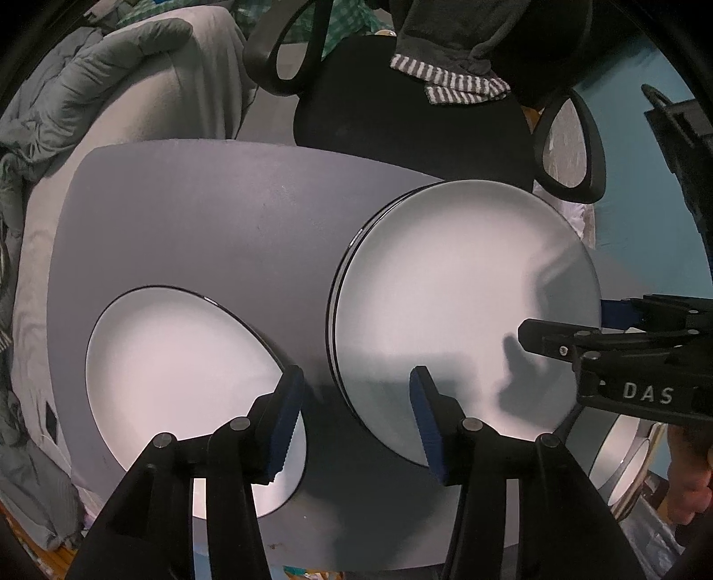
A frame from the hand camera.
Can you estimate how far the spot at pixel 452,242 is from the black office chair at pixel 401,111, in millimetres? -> The distance is about 375 mm.
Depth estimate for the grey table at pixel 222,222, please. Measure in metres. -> That's 0.153 m.
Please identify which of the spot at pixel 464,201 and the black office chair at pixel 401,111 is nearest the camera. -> Closer: the spot at pixel 464,201
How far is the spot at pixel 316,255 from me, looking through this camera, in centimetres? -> I'd say 16.1 cm.
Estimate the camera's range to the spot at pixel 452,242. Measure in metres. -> 0.141 m.
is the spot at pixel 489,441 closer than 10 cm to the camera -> yes
